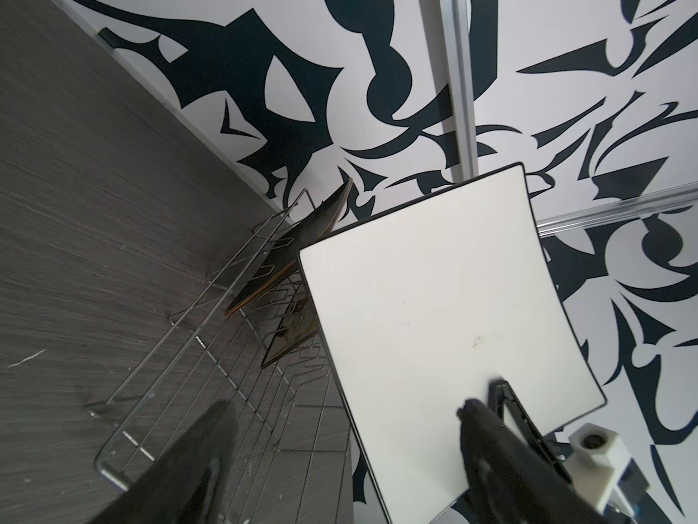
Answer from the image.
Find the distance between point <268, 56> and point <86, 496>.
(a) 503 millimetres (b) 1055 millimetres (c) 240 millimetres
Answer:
(a) 503 millimetres
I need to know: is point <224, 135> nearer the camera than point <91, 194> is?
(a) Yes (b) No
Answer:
(b) No
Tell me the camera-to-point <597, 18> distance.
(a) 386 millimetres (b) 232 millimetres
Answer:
(a) 386 millimetres
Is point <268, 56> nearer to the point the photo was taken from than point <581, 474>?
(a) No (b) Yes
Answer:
(a) No
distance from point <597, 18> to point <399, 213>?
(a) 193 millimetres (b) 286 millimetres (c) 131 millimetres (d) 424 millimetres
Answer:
(d) 424 millimetres
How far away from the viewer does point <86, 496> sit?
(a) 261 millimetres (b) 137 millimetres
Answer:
(a) 261 millimetres
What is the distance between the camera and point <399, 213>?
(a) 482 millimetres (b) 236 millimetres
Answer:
(b) 236 millimetres
